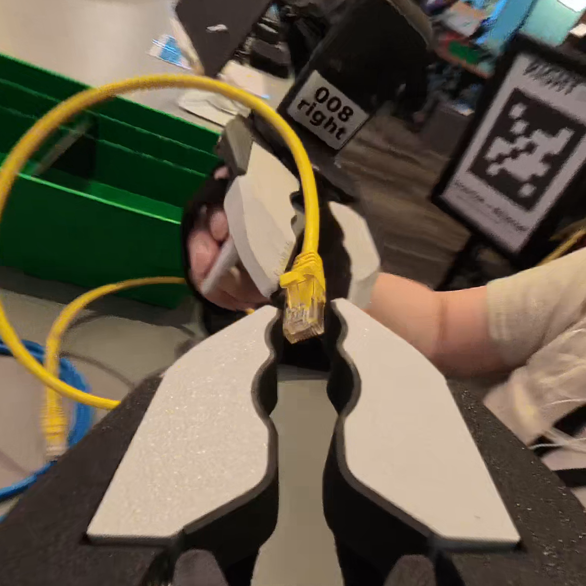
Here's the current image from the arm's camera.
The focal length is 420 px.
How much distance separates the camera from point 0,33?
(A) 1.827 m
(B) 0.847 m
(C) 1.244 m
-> (B)
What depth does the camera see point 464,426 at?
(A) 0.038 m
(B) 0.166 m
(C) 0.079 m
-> (C)
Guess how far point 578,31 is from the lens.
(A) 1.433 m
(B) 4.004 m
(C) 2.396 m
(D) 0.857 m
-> (B)
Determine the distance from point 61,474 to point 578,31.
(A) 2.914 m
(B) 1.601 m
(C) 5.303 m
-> (C)
